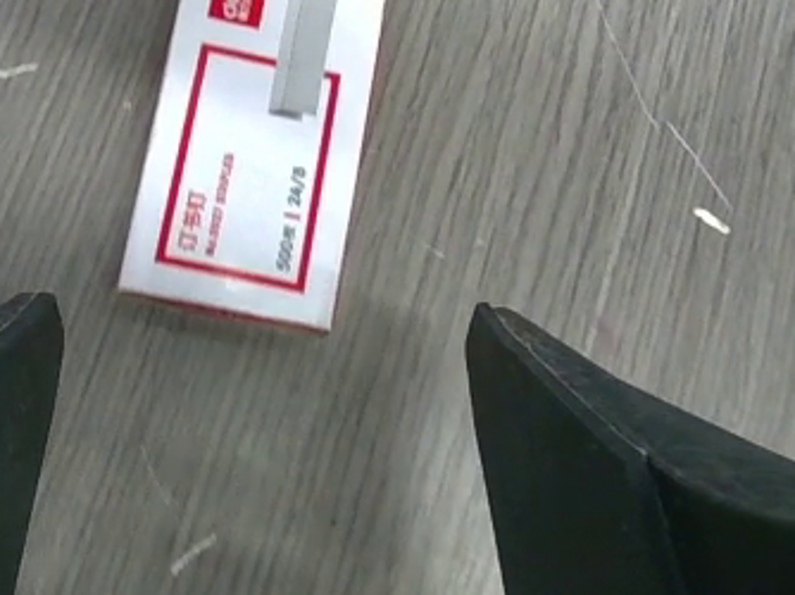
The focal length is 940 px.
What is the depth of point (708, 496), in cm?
7.2
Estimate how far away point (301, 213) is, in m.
0.17
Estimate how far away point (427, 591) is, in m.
0.17
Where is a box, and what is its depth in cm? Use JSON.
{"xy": [251, 172], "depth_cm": 16.7}
